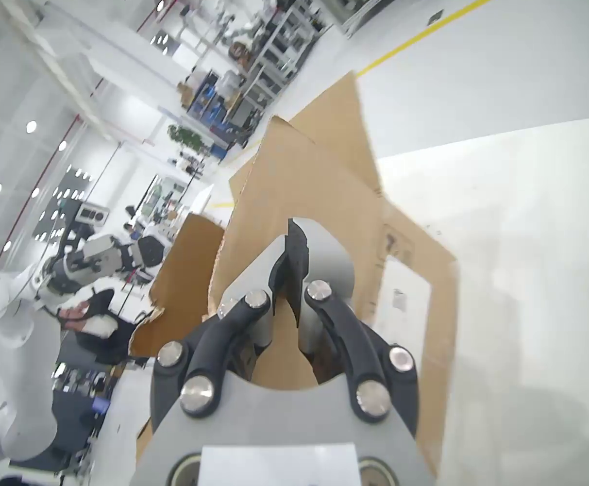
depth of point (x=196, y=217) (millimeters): 350
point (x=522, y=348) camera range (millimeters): 200
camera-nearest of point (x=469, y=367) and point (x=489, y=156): point (x=469, y=367)
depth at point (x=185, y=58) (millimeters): 4873
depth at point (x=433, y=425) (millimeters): 204
